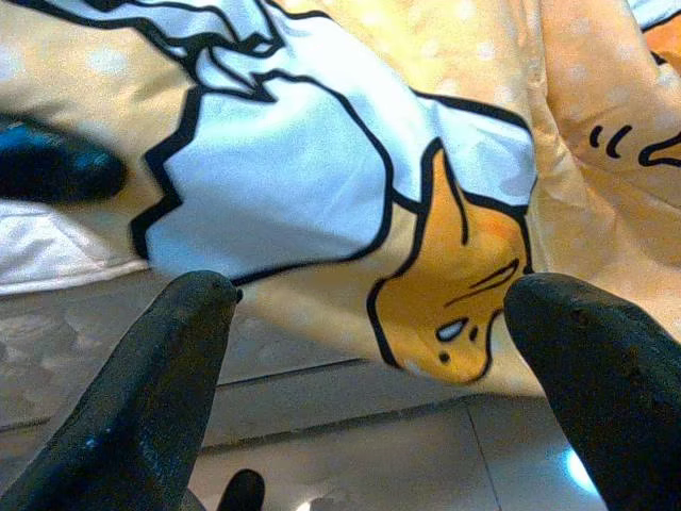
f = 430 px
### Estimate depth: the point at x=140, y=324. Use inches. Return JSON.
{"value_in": 3.0}

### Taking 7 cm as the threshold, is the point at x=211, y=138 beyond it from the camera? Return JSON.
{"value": true}

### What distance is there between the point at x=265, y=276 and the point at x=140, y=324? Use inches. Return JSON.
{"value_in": 5.1}

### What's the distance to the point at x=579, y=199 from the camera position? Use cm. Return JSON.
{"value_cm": 31.8}

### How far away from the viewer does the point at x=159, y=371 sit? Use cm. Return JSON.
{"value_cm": 6.6}

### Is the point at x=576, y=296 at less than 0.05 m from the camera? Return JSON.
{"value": false}

